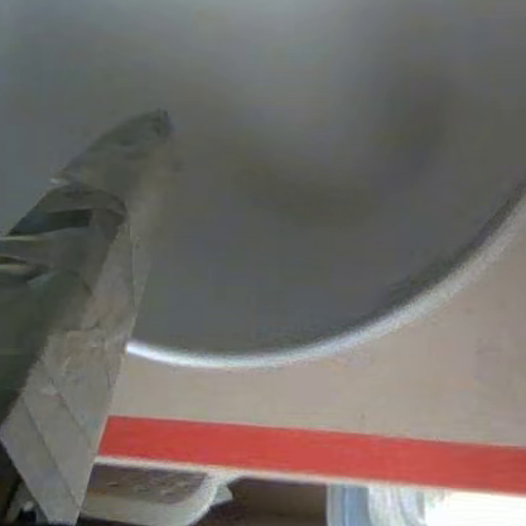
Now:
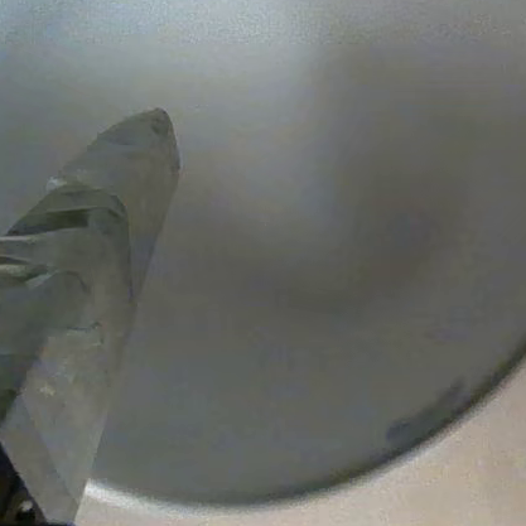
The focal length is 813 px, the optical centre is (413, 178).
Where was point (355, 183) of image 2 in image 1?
[356, 101]
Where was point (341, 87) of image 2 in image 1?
[342, 13]
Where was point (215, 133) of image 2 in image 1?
[228, 55]
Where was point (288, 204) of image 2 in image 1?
[295, 121]
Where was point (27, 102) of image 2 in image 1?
[59, 24]
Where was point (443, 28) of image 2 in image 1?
out of view
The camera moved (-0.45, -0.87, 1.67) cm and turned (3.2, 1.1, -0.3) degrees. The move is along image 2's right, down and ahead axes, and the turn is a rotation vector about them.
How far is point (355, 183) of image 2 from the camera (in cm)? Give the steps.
In image 1: (356, 101)
Lens distortion: small
Without the rotation = (356, 101) rotated by (-3.2, -1.1, 0.3) degrees = (341, 146)
Disparity in y = 146 − 183 = -37 px
Pixels from centre = 146 − 178 = -32 px
Depth = (focal length × move down − pixels from centre × move ahead) / disparity = (813 × (-0.87) − (-32) × 1.67) / (-37) = (-707.31 − (-53.44)) / (-37) = -653.87 / (-37) = 17.7 cm
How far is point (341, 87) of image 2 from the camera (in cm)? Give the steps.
In image 1: (342, 13)
Lens distortion: small
Without the rotation = (342, 13) rotated by (-3.2, -1.1, 0.3) degrees = (328, 59)
Disparity in y = 59 − 87 = -28 px
Pixels from centre = 59 − 178 = -119 px
Depth = (focal length × move down − pixels from centre × move ahead) / disparity = (813 × (-0.87) − (-119) × 1.67) / (-28) = (-707.31 − (-198.73)) / (-28) = -508.58 / (-28) = 18.2 cm
